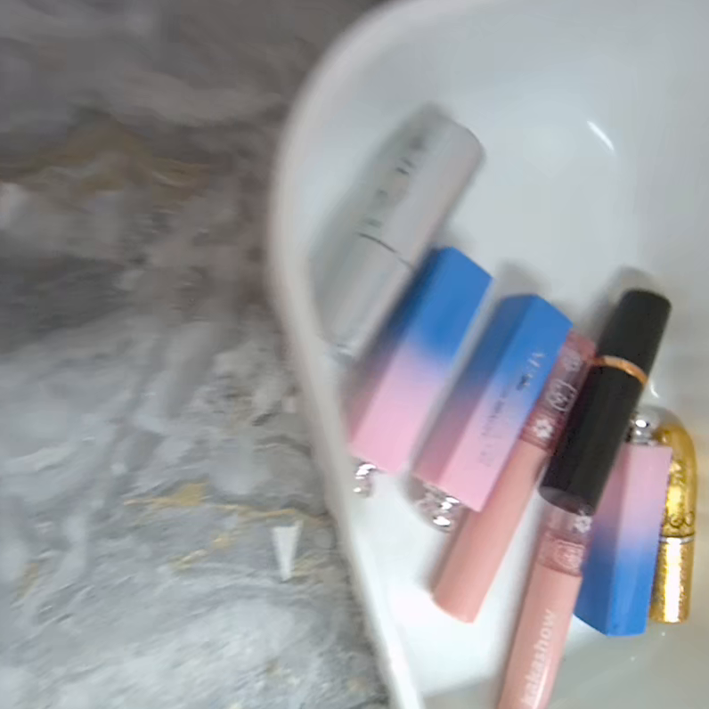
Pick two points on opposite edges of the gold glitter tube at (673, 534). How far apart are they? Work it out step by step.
Real size ≈ 7.6 cm
Edges: (672, 623), (676, 419)
Size in pixels = √((676 - 672)² + (623 - 419)²) = 204 px
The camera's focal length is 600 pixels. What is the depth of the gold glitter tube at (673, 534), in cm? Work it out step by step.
Distance = focal length · real size / size in pixels = 600 · 7.6 / 204 = 22.4 cm
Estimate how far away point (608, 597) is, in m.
0.224
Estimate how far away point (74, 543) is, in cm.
18.6
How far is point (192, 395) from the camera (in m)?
0.190
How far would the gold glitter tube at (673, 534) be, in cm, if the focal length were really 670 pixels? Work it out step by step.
Distance = focal length · real size / size in pixels = 670 · 7.6 / 204 = 25.0 cm
